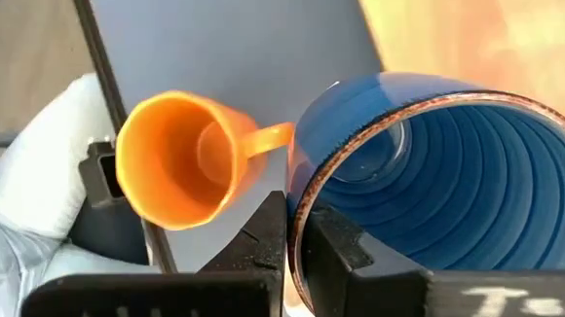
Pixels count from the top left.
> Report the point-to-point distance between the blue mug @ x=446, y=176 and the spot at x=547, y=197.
3.7 cm
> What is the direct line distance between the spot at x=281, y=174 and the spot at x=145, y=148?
11.4 cm
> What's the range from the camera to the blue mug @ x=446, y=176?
14.0 cm
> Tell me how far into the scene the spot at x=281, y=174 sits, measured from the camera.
27.7 cm
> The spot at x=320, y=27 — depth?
25.6 cm
